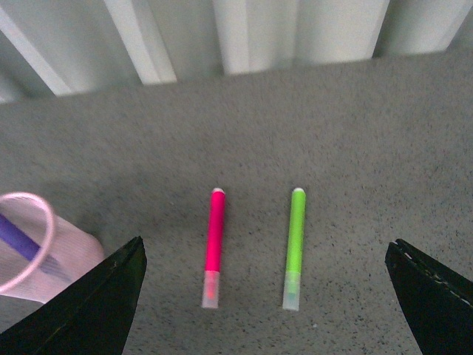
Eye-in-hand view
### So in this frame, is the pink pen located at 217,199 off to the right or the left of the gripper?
left

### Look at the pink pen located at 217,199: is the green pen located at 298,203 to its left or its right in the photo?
right

